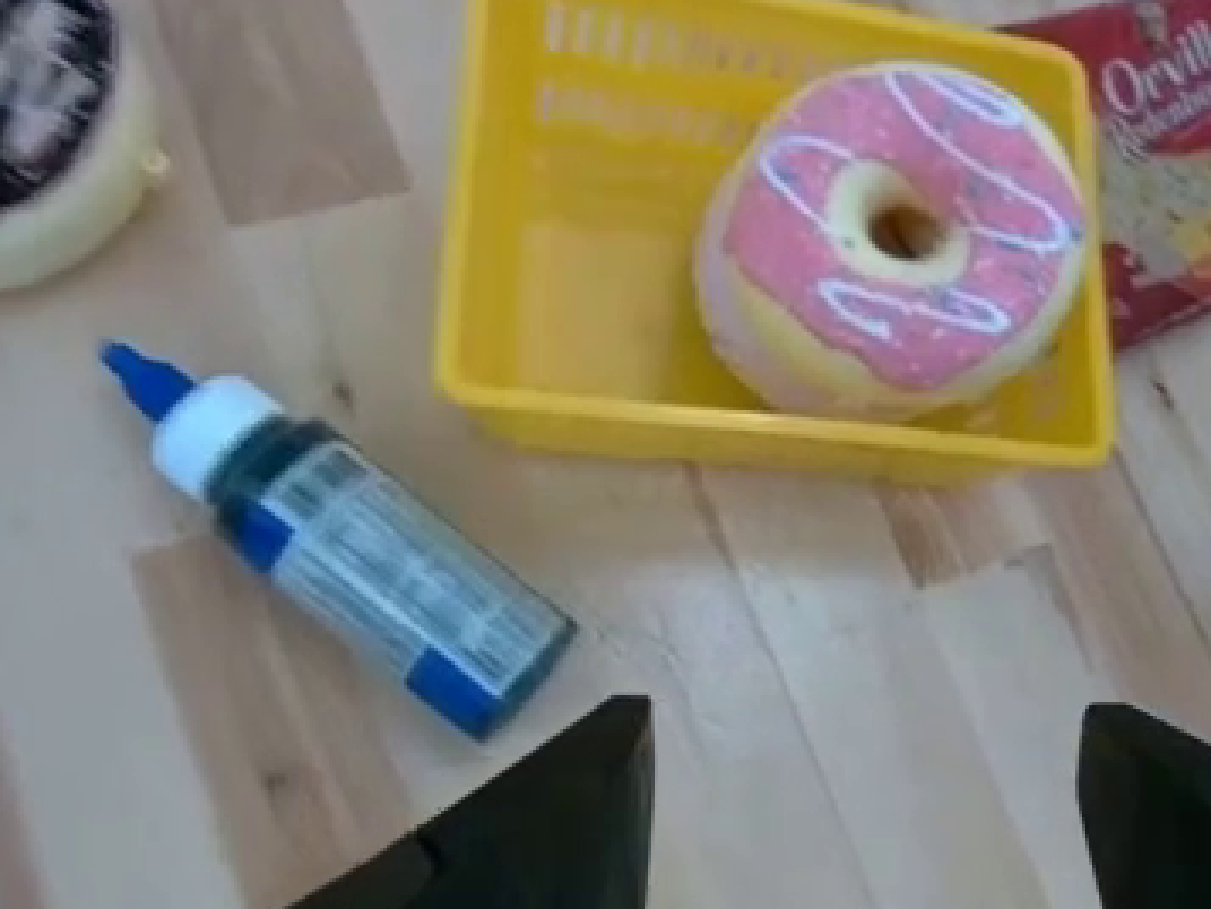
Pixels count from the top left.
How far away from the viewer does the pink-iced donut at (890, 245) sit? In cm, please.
Around 26 centimeters

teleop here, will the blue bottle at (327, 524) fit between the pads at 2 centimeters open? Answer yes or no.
No

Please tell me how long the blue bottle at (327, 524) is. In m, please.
Around 0.12 meters

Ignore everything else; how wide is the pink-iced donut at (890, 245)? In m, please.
Around 0.09 meters

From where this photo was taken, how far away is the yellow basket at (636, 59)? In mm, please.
Around 272 millimeters

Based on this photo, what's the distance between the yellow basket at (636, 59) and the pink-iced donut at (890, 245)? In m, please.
Around 0.08 meters

